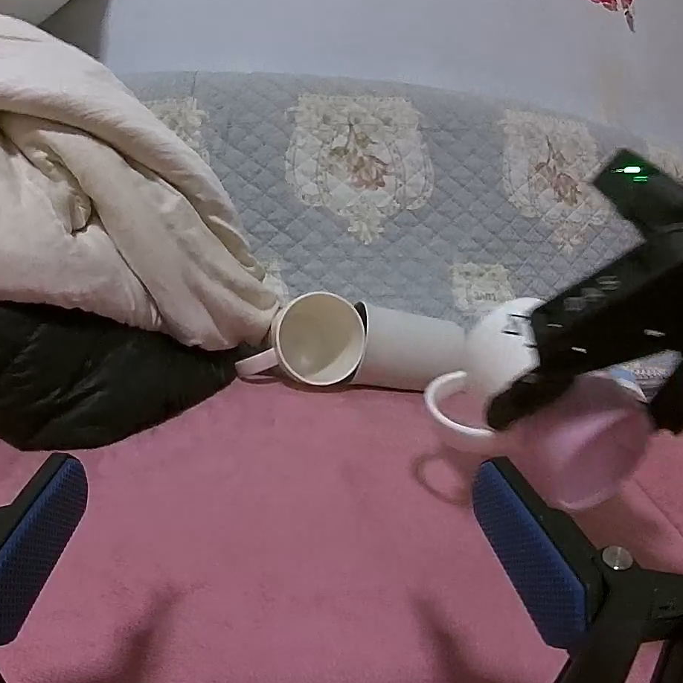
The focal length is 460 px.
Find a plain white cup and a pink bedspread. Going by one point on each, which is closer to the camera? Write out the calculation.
Plain white cup: at (317, 336), depth ≈ 40.8 cm
Pink bedspread: at (276, 602), depth ≈ 17.3 cm
Compare the depths: 17.3 < 40.8
Answer: pink bedspread
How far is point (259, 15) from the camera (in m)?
0.58
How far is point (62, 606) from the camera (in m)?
0.15
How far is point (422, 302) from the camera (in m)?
0.54
